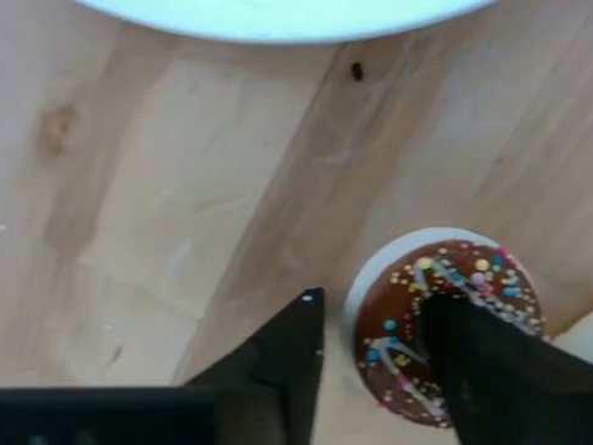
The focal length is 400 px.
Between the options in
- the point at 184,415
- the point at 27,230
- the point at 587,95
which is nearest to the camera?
the point at 184,415

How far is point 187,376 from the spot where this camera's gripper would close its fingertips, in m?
0.054

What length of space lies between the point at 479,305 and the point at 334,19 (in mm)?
69

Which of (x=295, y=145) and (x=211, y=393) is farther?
(x=295, y=145)

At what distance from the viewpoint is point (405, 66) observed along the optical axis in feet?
0.273

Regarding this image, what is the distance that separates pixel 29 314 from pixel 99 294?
0.069ft

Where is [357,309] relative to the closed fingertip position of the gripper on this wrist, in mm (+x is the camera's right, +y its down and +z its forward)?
(-6, 1, -11)

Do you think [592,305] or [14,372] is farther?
[14,372]

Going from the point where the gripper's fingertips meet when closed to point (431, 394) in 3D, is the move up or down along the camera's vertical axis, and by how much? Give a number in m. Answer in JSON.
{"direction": "down", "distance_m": 0.023}

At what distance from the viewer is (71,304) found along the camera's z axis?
10.8cm

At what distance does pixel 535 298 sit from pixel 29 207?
124 millimetres

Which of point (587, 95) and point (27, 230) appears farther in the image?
point (27, 230)

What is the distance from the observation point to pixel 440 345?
0.089m

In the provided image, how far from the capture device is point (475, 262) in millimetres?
89

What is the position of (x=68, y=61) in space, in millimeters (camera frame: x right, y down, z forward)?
(-50, -35, 93)

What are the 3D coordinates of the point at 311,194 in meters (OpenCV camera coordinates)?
(0.004, -0.006, 0.093)

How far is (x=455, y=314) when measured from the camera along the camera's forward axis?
0.273 feet

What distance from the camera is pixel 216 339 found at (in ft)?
0.346

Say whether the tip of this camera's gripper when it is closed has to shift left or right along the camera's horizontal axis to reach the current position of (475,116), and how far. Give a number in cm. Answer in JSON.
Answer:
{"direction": "right", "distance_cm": 1.8}

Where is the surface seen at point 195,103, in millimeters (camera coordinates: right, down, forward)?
(-22, -27, 92)

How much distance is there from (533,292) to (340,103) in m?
0.063

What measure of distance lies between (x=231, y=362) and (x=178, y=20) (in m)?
0.059

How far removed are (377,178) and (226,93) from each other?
3.8cm

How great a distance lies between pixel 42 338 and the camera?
0.112 m

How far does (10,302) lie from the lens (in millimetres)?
110

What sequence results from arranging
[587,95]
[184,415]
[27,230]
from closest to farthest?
[184,415] < [587,95] < [27,230]

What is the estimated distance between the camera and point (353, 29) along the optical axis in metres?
0.068
